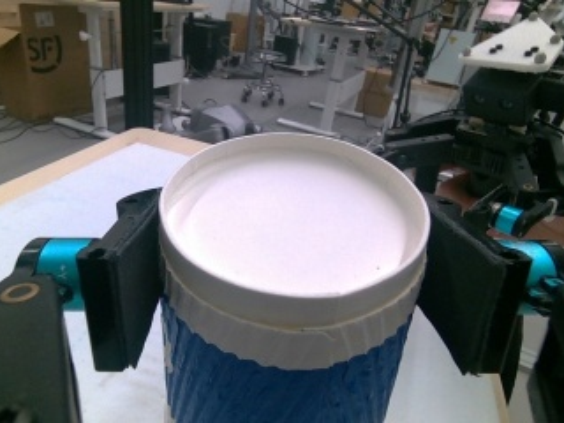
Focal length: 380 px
### What is the distance between the camera and the paper cup at (289, 265) (centimeters)? Leave out the unit.
8

### What is the distance between the camera and point (0, 74) (centimeters)? Leave out the unit.
206

### What is the distance between the camera and point (46, 148) (centimeters)? Leave out the unit.
189

### What is the distance between the camera and point (383, 249) (centimeters)? Leave out the unit.
9

### What is the distance between the camera and point (94, 131) (centimeters)? Leave out the unit.
210

### What is the distance between the camera and point (6, 120) (centimeters)? Leave out the unit.
214

